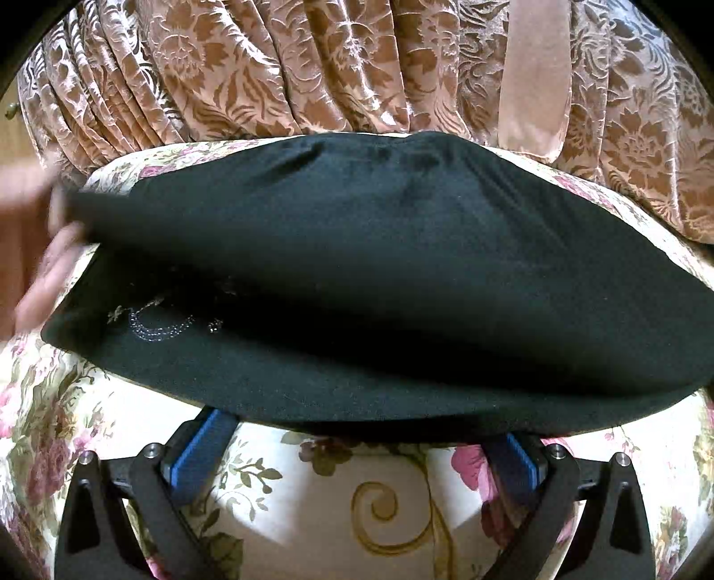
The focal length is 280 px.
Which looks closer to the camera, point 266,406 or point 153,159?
point 266,406

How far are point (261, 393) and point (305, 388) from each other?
0.053 feet

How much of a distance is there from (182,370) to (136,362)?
30 mm

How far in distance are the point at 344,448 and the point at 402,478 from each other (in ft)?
0.075

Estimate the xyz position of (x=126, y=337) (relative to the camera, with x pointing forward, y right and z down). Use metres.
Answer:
(0.102, -0.115, 0.013)

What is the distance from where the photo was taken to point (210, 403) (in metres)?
0.087

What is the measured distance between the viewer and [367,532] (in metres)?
0.067

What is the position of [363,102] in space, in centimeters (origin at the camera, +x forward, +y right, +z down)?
(33.2, 1.4, -31.9)

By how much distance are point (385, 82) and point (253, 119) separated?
0.216 meters

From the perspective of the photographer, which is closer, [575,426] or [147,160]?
[575,426]

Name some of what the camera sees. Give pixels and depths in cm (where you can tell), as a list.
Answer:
- small sparkly motif [156,323]: 10.8 cm
- brown patterned curtain [312,67]
- floral bedcover [312,504]: 7.3 cm

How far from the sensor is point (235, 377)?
3.67 inches

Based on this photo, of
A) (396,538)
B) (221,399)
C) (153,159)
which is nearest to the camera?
(396,538)

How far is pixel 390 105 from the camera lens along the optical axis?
33.5cm

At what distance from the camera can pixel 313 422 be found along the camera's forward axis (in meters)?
0.084

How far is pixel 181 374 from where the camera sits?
0.305 feet

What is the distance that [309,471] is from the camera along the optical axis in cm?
8.0

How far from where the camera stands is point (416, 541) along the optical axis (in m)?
0.064
